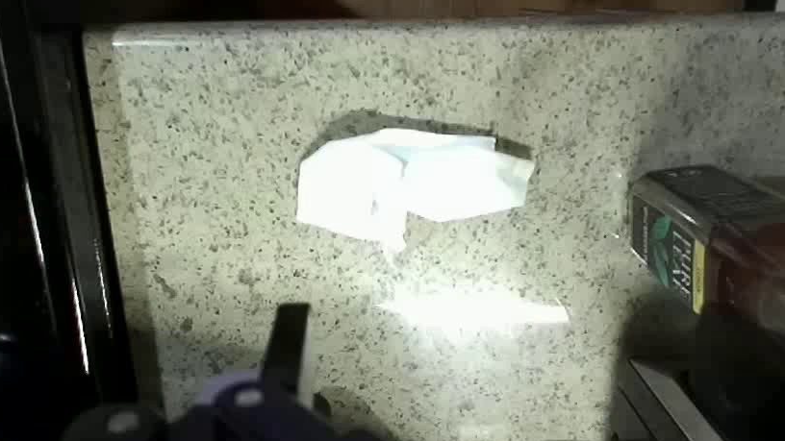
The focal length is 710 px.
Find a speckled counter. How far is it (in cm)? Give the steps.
Pixel: (218, 253)
Edges: (536, 19), (542, 440)
Span in pixels = √((542 − 536)² + (440 − 19)²) = 421 px
Actual span ≈ 30.8 cm
Depth = focal length × actual span / span in pixels = 710 × 30.8 / 421 = 51.9 cm
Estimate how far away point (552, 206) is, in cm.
48.1
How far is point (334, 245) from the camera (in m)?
0.490
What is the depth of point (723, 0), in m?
1.253
